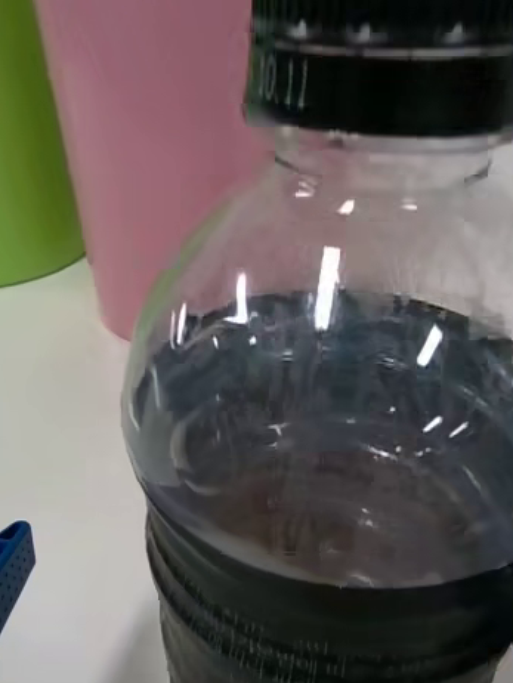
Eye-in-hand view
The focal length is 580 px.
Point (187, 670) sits 9.9 cm from the camera.
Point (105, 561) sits 20.0 cm from the camera.
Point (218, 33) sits 21.7 cm from the camera.
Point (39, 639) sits 17.6 cm from the camera.
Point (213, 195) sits 25.0 cm from the camera.
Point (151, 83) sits 22.7 cm from the camera.
